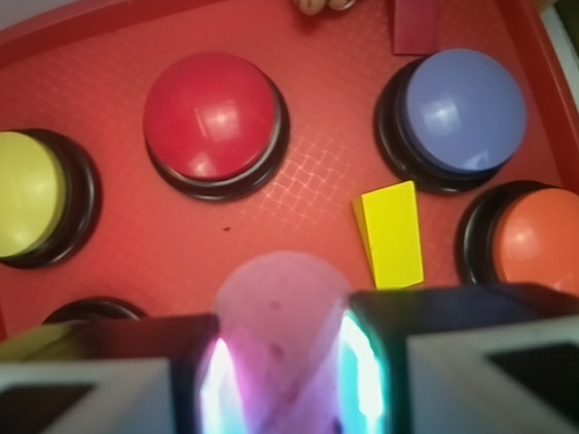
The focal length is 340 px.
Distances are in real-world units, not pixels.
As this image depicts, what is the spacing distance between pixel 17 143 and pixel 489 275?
0.886 feet

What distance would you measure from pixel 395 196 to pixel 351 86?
0.08 metres

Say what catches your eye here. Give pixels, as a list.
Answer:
- ball [282,357]

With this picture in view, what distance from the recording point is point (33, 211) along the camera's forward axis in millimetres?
173

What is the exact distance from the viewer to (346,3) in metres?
0.21

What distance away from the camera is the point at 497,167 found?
7.27 inches

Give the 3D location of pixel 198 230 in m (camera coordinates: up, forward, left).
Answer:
(-0.008, 0.205, 0.055)

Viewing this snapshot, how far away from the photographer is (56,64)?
0.698 feet

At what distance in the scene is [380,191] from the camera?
182mm

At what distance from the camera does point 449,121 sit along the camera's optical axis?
0.18 meters

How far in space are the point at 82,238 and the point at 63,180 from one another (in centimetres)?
3.7

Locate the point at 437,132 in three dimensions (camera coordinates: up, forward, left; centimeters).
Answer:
(4.5, 17.9, -7.9)

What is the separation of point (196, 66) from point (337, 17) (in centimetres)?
10.4

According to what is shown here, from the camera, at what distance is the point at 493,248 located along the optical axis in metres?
0.18

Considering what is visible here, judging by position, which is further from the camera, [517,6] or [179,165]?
[517,6]

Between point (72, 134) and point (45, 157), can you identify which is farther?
point (72, 134)

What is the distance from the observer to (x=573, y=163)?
204mm
